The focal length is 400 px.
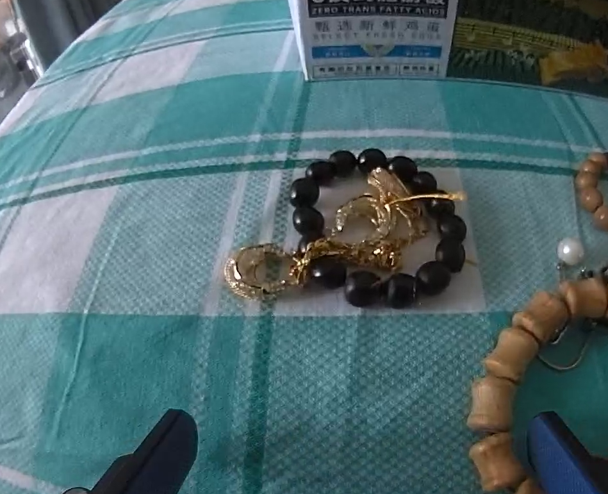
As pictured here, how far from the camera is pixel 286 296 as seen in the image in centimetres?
13.9

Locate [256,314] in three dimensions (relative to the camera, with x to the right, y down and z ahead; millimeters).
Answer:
(-17, 23, 136)

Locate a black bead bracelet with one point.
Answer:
[447,236]

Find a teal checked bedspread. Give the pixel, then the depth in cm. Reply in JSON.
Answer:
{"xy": [107, 364], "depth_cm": 13.0}

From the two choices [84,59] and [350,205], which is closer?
[350,205]

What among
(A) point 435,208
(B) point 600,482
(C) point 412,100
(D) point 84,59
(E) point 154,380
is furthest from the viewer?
(D) point 84,59

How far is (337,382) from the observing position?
11.8 centimetres

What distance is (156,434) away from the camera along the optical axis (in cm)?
8.9

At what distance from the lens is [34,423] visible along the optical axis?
118 millimetres

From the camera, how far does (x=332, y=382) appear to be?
0.388ft

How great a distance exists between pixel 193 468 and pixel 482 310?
4.35 inches

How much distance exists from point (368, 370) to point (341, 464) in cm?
3.1

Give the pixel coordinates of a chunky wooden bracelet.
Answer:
(588, 384)

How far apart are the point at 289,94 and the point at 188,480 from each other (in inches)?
7.83

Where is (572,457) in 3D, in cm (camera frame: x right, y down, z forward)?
(6.2, 4.8, 6.7)

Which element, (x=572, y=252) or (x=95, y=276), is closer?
(x=572, y=252)

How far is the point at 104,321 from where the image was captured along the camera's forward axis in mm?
141

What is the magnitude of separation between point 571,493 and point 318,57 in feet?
0.763

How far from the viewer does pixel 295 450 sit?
0.107 metres

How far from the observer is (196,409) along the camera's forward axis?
0.118 m
